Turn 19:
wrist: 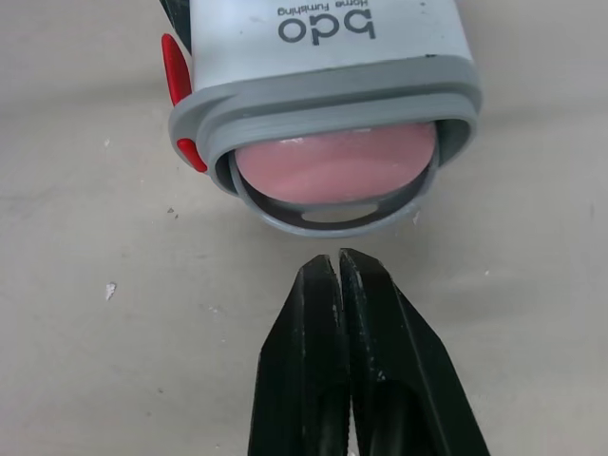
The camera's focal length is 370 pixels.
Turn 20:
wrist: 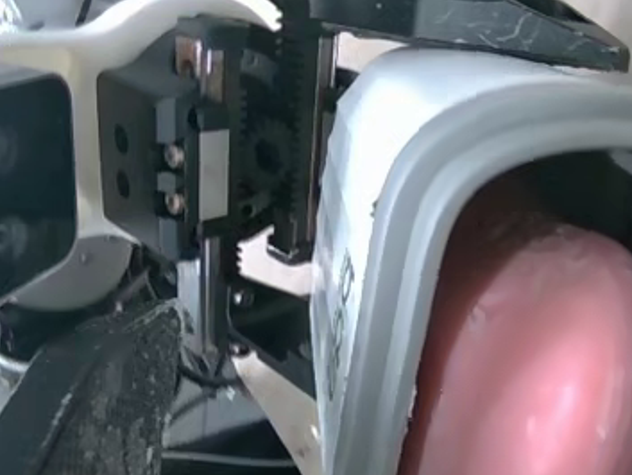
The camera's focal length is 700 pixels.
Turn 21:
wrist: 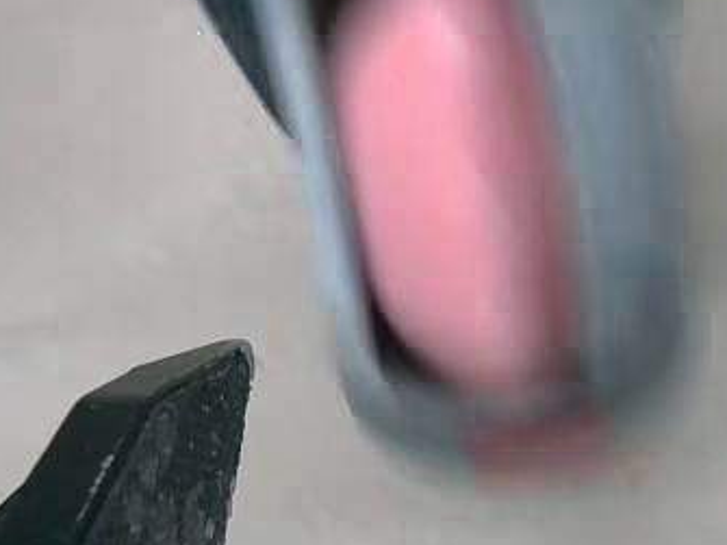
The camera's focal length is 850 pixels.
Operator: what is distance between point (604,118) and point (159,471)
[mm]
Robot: 53 millimeters
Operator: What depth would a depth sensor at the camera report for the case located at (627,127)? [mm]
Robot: 82 millimeters
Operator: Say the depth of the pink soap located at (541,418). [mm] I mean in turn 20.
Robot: 59 millimeters
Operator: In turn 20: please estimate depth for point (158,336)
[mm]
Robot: 88 millimeters
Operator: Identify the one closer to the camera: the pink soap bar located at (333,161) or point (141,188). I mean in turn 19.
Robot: the pink soap bar located at (333,161)
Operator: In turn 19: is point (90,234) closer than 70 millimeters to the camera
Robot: nope
